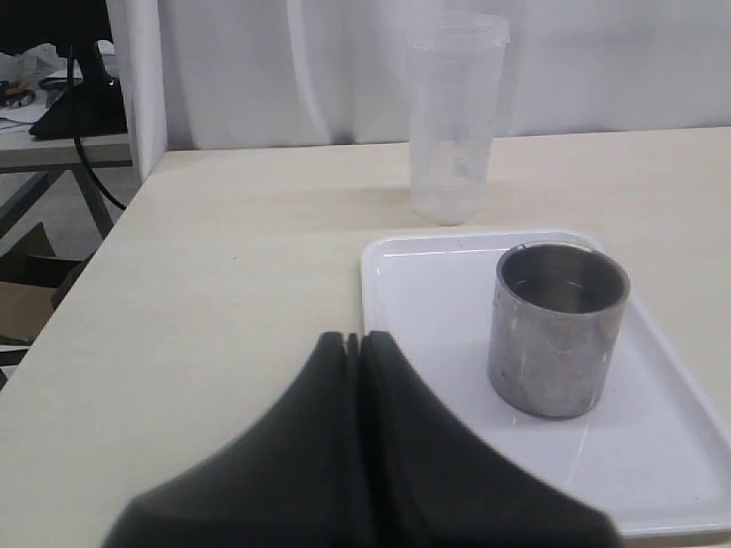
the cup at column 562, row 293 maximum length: 102 millimetres
